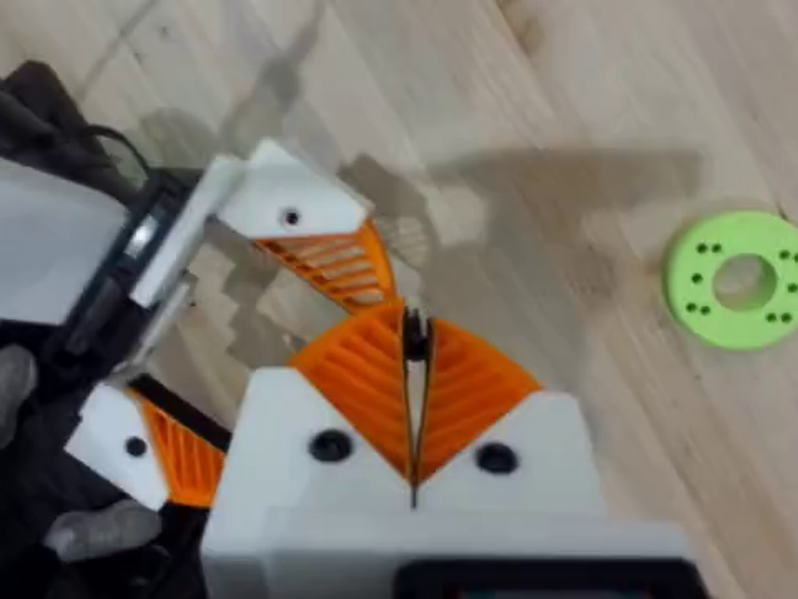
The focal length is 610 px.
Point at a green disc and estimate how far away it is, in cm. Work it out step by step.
Location: (745, 323)
Endpoints: (741, 212), (741, 348)
Size in pixels = 348 − 212 = 136 px
Physical size ≈ 8.7 cm
Depth = focal length × physical size ÷ size in pixels = 610 × 8.7 ÷ 136 = 39.0 cm
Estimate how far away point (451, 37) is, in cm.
39.6
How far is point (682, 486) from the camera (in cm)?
43.4
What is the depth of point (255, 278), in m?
0.449
